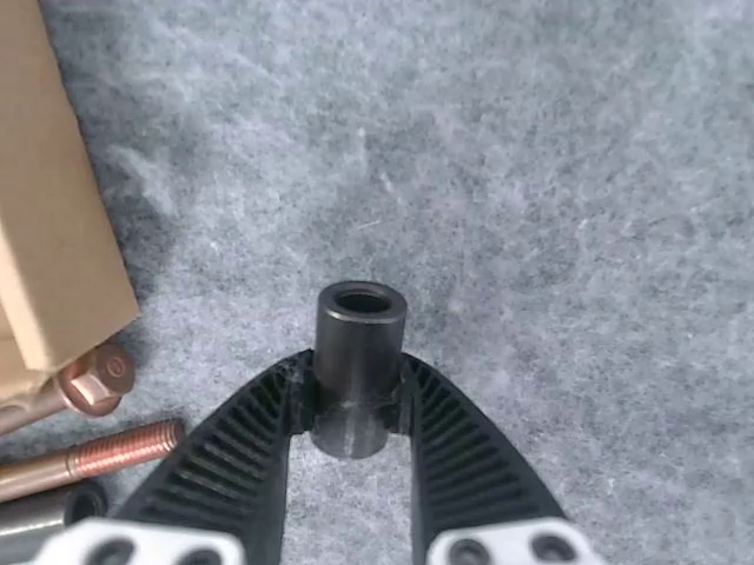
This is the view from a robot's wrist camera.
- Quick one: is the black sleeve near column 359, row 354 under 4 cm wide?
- Yes.
